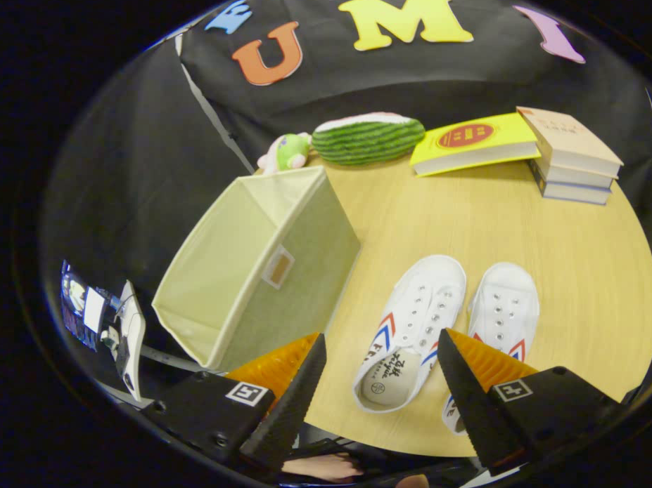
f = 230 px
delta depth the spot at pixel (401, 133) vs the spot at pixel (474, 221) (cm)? 13.0
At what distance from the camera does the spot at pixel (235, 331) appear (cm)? 19.4
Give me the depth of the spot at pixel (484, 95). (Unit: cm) 40.6
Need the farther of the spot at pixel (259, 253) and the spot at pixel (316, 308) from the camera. spot at pixel (259, 253)
